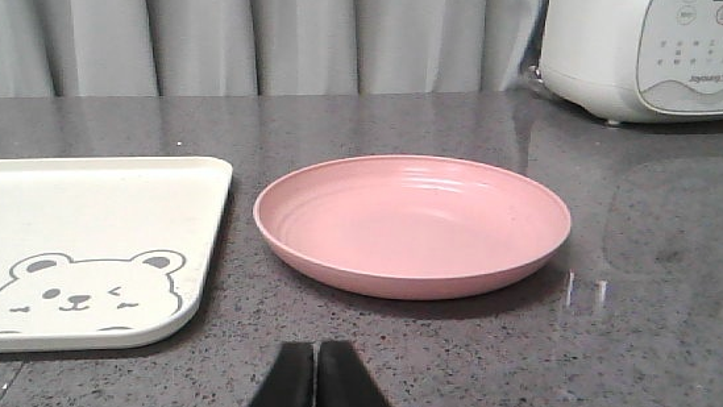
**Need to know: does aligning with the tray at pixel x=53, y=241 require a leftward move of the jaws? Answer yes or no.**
Yes.

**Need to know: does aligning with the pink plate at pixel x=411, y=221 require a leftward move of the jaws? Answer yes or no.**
No.

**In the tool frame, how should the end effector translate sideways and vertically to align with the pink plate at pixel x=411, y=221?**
6.8 cm to the right, 8.6 cm down.

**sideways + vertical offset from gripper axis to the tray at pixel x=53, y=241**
17.1 cm to the left, 9.2 cm down.

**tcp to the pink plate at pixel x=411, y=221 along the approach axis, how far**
31.8 cm.

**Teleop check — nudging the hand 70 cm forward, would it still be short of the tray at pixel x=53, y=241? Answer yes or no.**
No.

